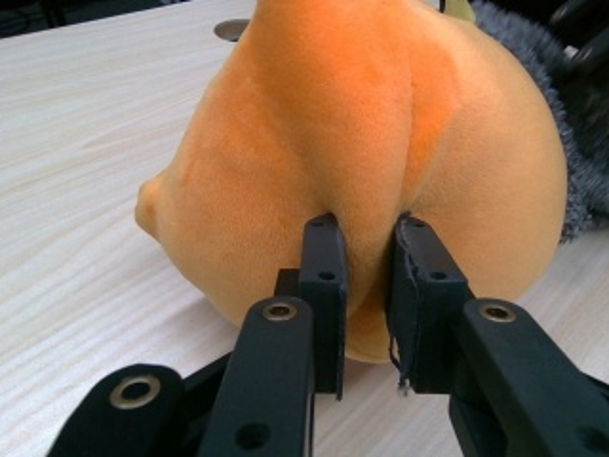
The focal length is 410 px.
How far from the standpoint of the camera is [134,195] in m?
0.22

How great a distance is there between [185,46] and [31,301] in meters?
0.24

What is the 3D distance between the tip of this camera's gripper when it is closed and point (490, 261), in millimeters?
36

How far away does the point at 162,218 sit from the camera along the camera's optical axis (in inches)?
4.98

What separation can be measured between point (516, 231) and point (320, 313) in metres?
0.07

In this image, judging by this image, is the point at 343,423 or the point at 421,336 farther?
the point at 343,423

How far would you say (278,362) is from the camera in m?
0.06

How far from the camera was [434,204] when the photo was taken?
10.5 centimetres

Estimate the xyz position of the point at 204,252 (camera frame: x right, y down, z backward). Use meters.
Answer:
(-0.028, 0.007, -0.117)

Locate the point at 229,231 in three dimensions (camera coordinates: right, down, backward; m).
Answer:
(-0.020, 0.001, -0.110)

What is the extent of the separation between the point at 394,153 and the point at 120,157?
0.638ft

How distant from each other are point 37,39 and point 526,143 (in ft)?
1.23

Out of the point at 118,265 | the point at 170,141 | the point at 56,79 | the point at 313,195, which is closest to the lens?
the point at 313,195

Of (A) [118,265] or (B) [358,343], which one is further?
(A) [118,265]

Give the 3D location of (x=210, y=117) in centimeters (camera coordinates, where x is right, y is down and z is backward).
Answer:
(-2.4, -2.9, -10.7)

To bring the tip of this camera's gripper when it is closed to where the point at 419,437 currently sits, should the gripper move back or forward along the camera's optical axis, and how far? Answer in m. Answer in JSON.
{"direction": "forward", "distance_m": 0.033}

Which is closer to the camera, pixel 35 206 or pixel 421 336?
pixel 421 336

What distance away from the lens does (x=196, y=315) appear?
0.17m

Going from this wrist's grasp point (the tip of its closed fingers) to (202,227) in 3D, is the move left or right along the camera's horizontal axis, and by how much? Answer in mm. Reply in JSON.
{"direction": "left", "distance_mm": 45}

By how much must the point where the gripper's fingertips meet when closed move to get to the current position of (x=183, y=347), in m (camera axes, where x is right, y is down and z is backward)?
(-0.064, 0.040, -0.053)

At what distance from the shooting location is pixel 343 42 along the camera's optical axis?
91 millimetres

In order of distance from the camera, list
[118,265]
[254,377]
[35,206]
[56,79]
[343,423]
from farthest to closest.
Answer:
1. [56,79]
2. [35,206]
3. [118,265]
4. [343,423]
5. [254,377]

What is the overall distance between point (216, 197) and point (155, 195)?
32mm

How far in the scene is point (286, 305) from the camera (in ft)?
0.24

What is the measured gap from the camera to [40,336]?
16.6 cm

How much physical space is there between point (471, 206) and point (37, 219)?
201 millimetres

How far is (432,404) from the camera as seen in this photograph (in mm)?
152
